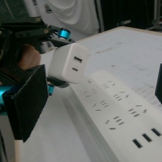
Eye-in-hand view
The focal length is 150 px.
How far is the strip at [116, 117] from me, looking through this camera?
Approx. 20.3 cm.
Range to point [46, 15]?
Approx. 176.9 cm.
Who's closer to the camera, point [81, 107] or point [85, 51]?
Point [85, 51].
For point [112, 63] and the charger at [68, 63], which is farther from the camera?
Point [112, 63].
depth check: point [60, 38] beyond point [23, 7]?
Nope.
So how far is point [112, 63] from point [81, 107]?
Approx. 19.7 cm.
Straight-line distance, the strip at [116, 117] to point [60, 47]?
Approx. 12.1 cm.
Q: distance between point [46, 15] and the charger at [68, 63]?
Approx. 181.1 cm.
